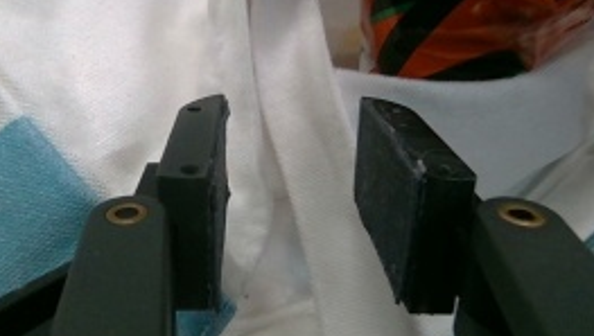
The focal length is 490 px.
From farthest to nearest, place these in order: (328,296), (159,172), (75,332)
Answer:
(328,296), (159,172), (75,332)

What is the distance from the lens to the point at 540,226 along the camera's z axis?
0.073 m

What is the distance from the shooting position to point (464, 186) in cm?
7.9

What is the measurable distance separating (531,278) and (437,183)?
0.064 ft

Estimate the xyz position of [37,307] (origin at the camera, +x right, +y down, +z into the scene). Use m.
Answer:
(-0.036, 0.019, 0.065)

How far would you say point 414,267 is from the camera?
0.275 ft

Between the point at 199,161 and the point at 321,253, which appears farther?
the point at 321,253

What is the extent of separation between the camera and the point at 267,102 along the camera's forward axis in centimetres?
11.6

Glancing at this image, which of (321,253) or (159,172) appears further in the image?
(321,253)

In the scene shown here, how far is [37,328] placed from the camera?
0.210 feet

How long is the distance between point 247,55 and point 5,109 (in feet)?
0.189

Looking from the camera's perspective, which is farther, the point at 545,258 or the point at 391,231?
the point at 391,231

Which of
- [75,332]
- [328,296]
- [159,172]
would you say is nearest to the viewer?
[75,332]

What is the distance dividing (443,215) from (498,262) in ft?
0.045

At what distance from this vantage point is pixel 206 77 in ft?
0.413

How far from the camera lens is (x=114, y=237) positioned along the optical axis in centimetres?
6.5

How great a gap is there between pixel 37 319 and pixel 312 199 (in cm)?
6.4

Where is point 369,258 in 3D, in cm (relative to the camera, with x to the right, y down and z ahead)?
(1.5, 1.9, 11.0)

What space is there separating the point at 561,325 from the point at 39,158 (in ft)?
0.259

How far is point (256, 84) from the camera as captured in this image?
0.118 m

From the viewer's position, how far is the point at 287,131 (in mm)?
114

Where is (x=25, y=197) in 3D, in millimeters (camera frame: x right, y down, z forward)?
(-47, 5, 81)
